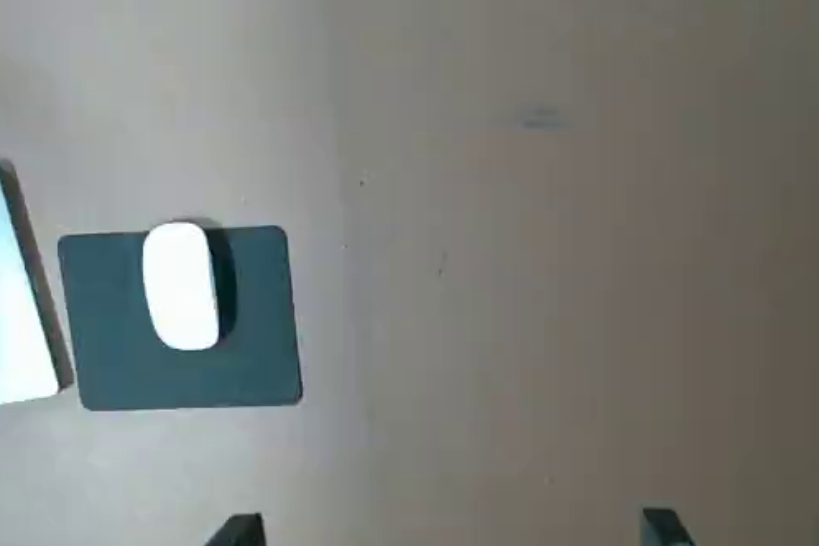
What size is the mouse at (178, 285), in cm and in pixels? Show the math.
Actual size ~ 11.3 cm
Edge pixels: (170, 222), (188, 349)
Size in pixels = sqrt((188 - 170)**2 + (349 - 222)**2) = 128 px
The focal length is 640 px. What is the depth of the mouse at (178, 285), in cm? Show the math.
Depth = focal length * actual size / size in pixels = 640 * 11.3 / 128 = 56.5 cm
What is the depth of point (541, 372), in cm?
57.3
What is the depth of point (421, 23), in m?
0.53
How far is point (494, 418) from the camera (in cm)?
58.1
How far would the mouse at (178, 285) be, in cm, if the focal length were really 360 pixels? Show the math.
Depth = focal length * actual size / size in pixels = 360 * 11.3 / 128 = 31.8 cm
